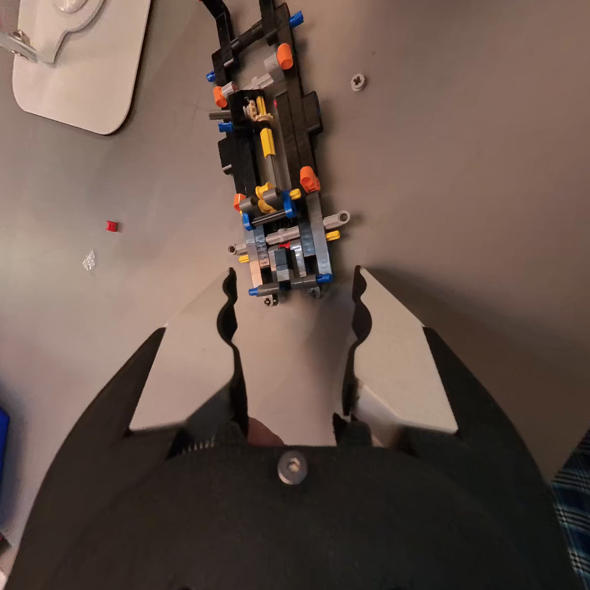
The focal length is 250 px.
### The surface at (553, 398) is it farther from camera than the surface at (112, 495)?
a: Yes b: No
a

### How far does the surface at (573, 116) lie from the point of view of this shot?
a: 0.114 m b: 0.064 m
a

### Is the surface at (430, 2) less than 0.3 m away from where the picture was taken?
a: No b: Yes
b

### What is the Euclidean distance between the surface at (430, 2) and the surface at (584, 517)?
a: 0.535 m b: 0.281 m c: 1.946 m d: 1.021 m
b

### How much distance separates the camera from the surface at (13, 518)?
a: 0.504 m b: 0.318 m
b

### How far from the camera would you say the surface at (297, 115) is?
a: 0.147 m b: 0.067 m
a

### is the camera less than 0.09 m away from the surface at (584, 517)
a: No b: Yes
a

